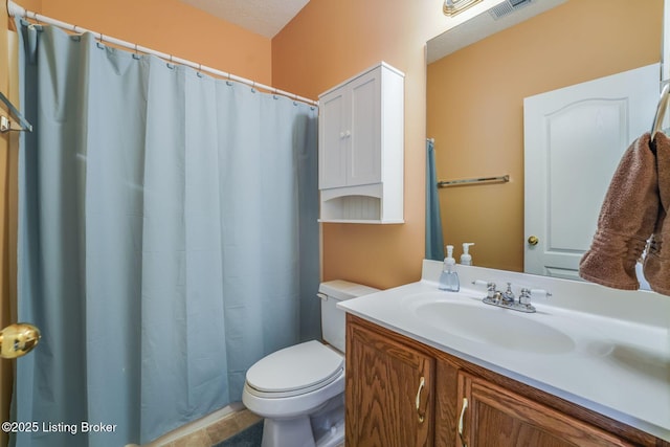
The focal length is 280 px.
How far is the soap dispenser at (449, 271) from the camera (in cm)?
118.5
